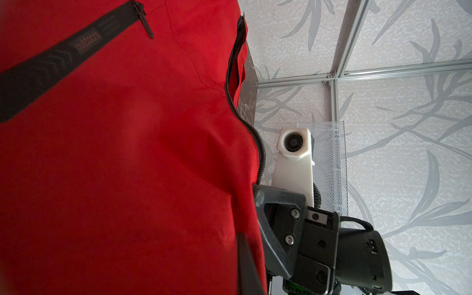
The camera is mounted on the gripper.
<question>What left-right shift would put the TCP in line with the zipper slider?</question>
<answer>0.095 m to the left</answer>
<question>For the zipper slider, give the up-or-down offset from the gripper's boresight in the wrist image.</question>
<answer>0.126 m up</answer>
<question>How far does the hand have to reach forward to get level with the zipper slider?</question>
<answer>Around 0.151 m</answer>
